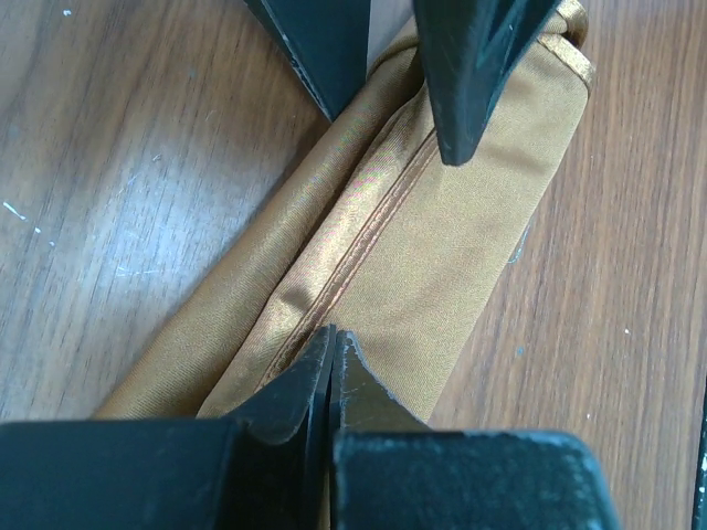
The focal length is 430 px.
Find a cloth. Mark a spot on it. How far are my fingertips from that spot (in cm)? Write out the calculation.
Where the fingertips would meet: pixel (336, 339), depth ≈ 14.8 cm
Cloth: pixel (387, 243), depth ≈ 15.7 cm
Ahead = object depth - fingertip depth = 15.7 - 14.8 = 0.9 cm
Right of the fingertips ≈ 1.8 cm
Down from the fingertips ≈ -3.4 cm
Distance = √(ahead² + right² + down²) = √(0.9² + 1.8² + (-3.4)²) = 4.0 cm
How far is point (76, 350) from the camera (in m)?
0.127
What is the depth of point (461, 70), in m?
0.096
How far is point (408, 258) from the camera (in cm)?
16.1
